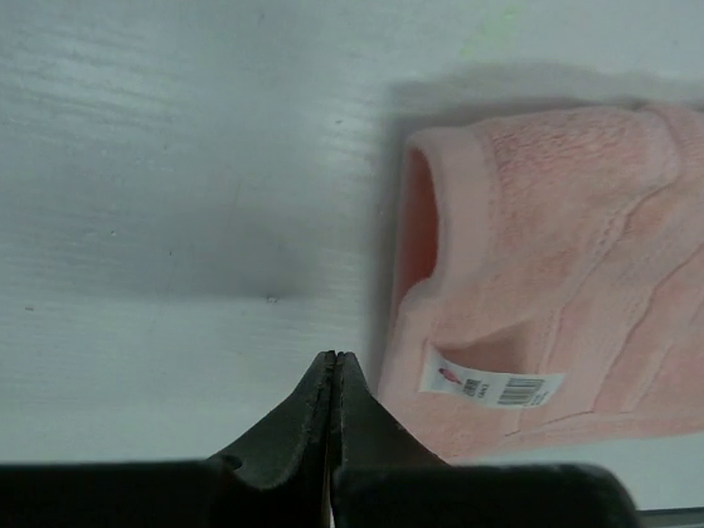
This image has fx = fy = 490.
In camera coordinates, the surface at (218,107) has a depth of 5.1 in.
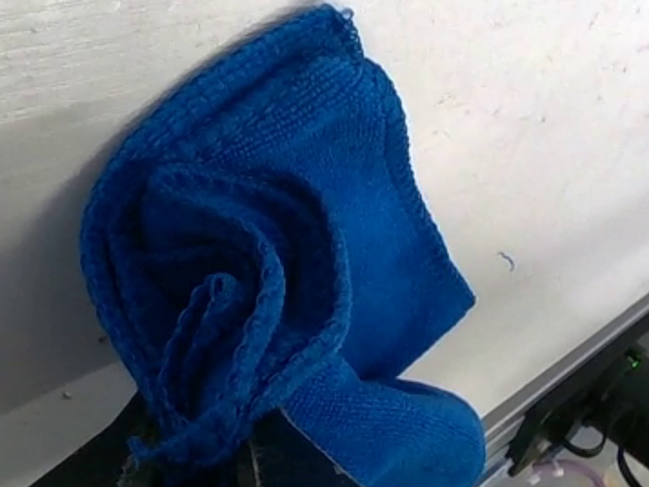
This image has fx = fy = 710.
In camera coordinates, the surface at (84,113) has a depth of 4.3 in.
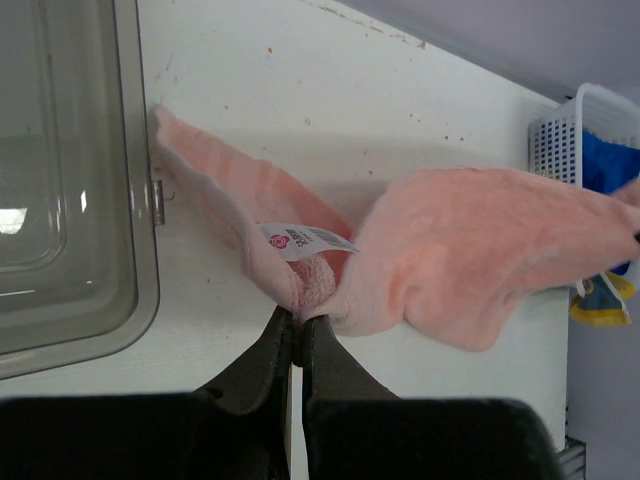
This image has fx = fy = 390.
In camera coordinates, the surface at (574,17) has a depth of 20.9 in.
